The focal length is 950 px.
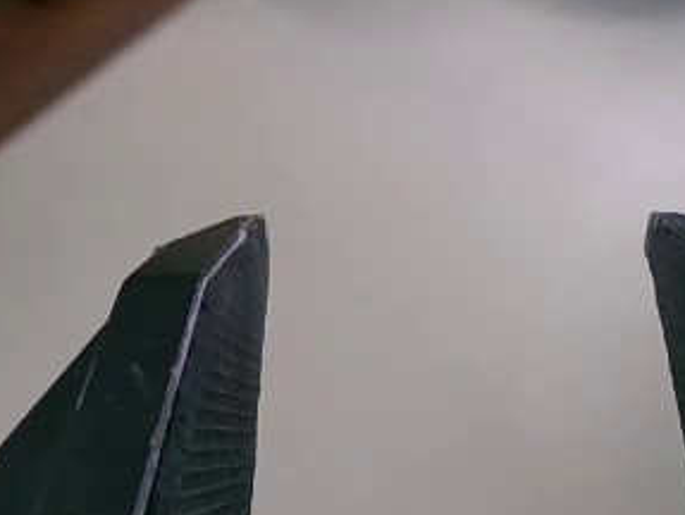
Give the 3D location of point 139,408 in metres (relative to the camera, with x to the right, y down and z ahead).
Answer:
(-0.014, 0.011, 0.069)

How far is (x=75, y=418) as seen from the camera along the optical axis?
0.231 ft

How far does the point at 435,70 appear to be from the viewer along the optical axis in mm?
287

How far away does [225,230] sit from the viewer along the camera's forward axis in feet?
0.32

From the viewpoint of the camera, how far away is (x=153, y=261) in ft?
0.29

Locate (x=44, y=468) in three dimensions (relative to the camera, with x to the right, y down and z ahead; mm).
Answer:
(-21, 15, 68)

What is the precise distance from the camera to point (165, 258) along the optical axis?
0.09 metres

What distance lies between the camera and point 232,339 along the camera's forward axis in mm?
88

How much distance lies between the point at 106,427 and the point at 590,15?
30.7cm

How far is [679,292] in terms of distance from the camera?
3.82 inches

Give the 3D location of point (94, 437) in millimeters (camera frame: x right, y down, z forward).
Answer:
(-17, 13, 68)

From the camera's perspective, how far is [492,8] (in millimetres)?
324

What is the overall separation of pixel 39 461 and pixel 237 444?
23mm

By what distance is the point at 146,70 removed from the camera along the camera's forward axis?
257 millimetres

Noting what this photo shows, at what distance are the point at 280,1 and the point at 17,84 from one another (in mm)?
104
